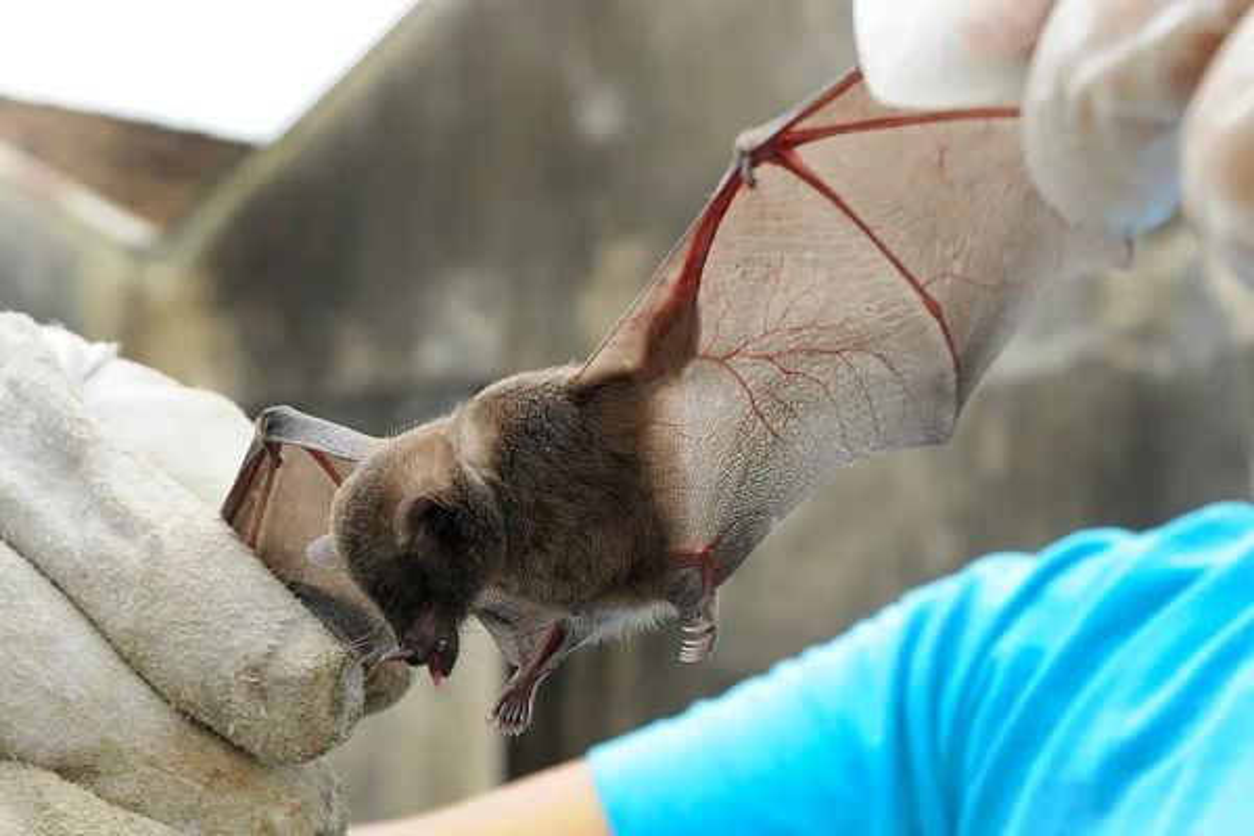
Please report the distance between the lens and the brown bat located at (697, 393).

Approximately 27.4 cm.

